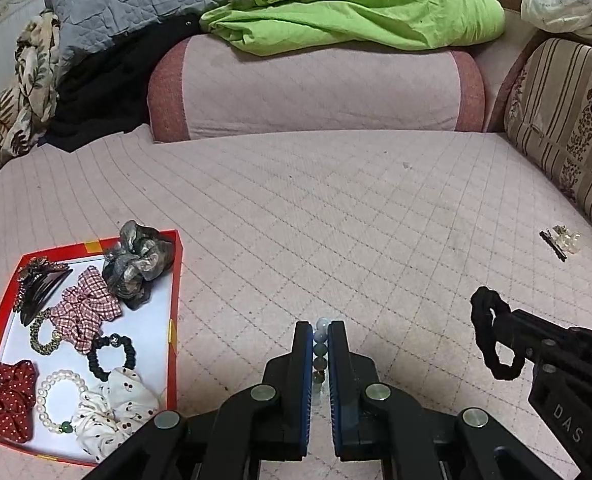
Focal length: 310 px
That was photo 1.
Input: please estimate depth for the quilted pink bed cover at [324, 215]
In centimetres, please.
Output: 42.3 centimetres.
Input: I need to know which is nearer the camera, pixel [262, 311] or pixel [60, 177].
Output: Pixel [262, 311].
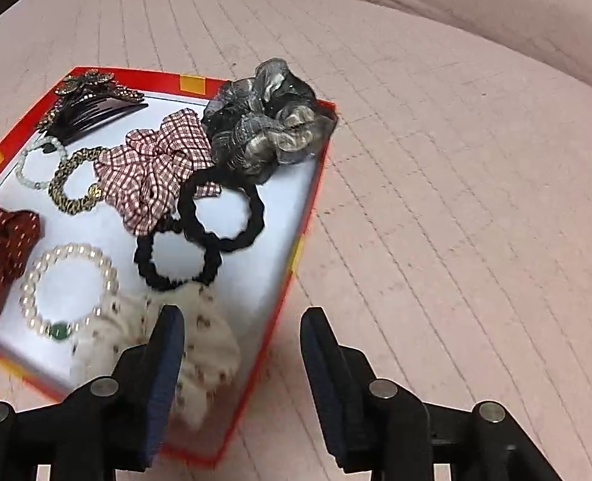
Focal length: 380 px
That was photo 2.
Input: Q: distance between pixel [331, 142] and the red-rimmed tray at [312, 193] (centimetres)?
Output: 7.7 centimetres.
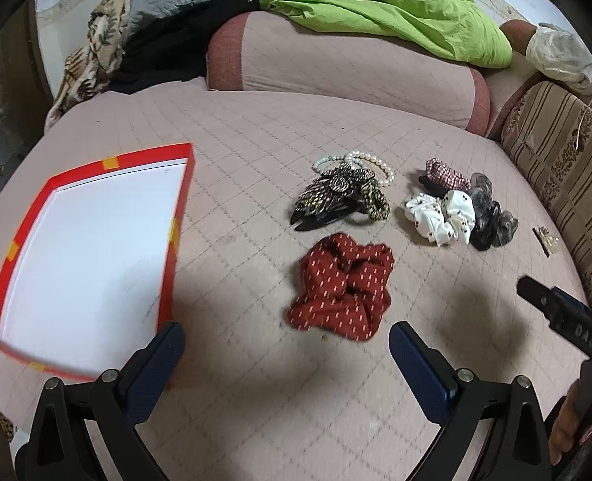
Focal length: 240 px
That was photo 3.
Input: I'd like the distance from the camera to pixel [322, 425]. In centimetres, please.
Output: 13.4 centimetres.
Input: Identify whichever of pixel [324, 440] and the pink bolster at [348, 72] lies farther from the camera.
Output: The pink bolster at [348, 72].
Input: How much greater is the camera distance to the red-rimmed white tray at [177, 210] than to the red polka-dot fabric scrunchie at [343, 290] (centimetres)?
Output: 3.4 centimetres.
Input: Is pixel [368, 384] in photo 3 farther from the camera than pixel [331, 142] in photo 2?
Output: No.
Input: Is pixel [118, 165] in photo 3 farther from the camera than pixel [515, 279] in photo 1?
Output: No.
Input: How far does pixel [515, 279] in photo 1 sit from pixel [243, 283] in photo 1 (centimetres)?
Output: 34.3 centimetres.
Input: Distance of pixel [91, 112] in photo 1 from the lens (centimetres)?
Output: 59.3 centimetres.
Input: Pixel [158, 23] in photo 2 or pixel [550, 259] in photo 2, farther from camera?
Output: Pixel [158, 23] in photo 2.
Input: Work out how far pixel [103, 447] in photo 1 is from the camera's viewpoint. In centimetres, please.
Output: 16.4 centimetres.
